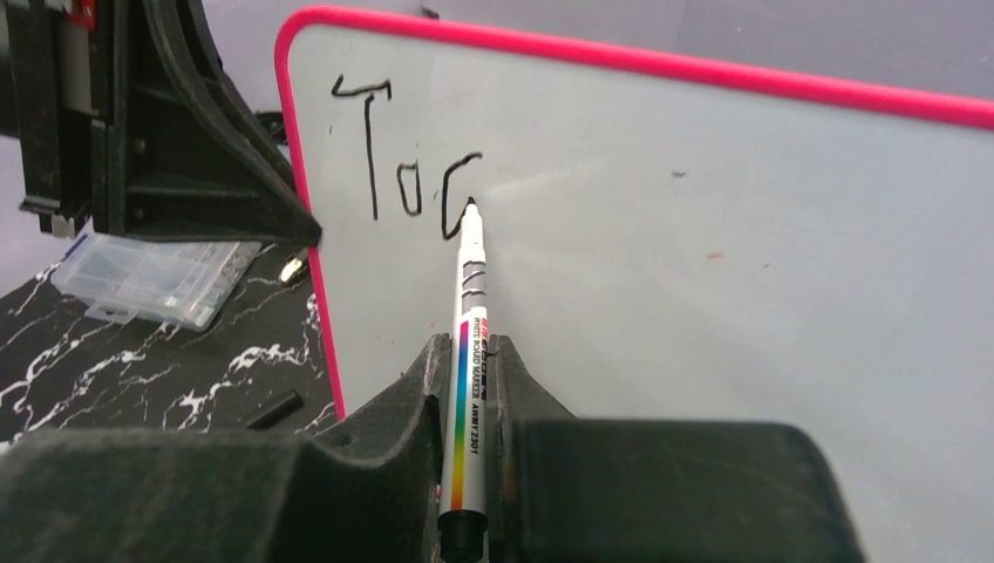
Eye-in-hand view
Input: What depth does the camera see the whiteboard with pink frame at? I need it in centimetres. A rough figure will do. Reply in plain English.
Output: I'd say 18 centimetres.
